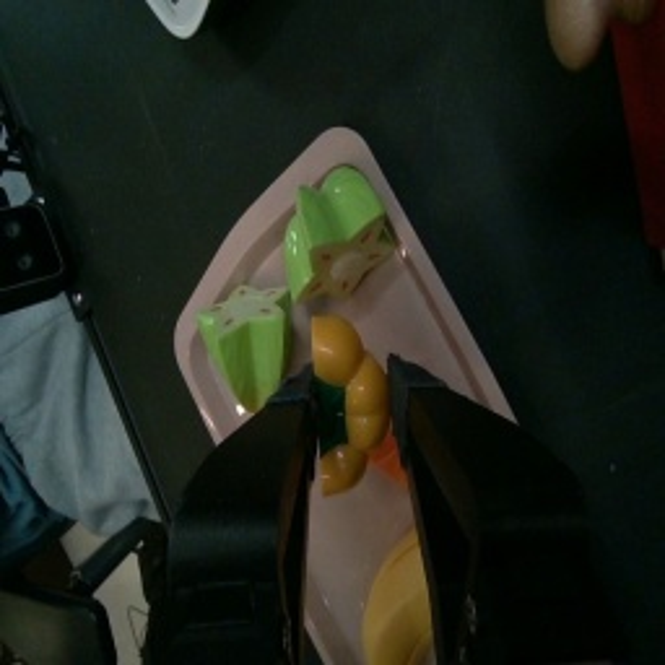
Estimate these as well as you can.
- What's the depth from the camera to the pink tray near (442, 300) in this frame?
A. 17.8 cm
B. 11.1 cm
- A
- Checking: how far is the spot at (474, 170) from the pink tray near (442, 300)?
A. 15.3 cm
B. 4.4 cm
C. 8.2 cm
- B
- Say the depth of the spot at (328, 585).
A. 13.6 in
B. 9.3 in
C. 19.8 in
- B
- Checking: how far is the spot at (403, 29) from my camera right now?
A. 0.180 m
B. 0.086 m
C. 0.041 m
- A
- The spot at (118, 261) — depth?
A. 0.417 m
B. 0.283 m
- B
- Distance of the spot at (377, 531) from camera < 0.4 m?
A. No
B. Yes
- B
